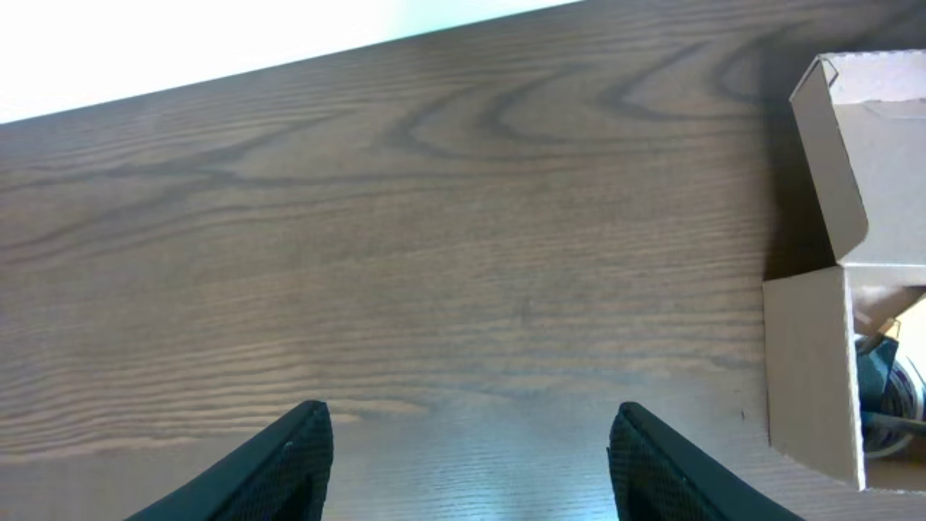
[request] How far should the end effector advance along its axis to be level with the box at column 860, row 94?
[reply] Close to 27.5cm.
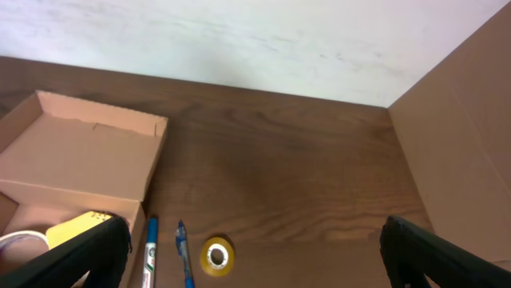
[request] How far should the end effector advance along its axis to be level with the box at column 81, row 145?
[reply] Close to 27.3cm.
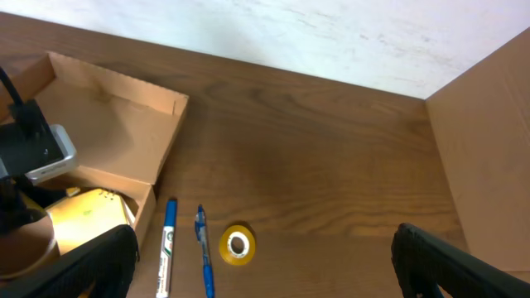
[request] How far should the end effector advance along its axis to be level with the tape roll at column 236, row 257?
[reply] Close to 22.4cm.
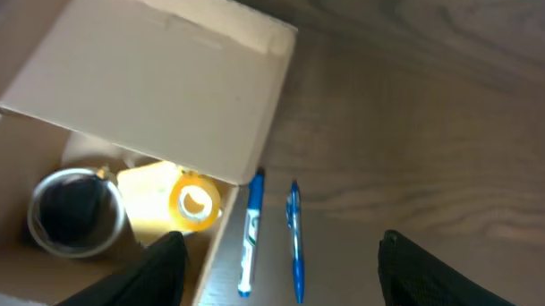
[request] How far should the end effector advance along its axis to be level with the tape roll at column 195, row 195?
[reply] Close to 17.7cm.
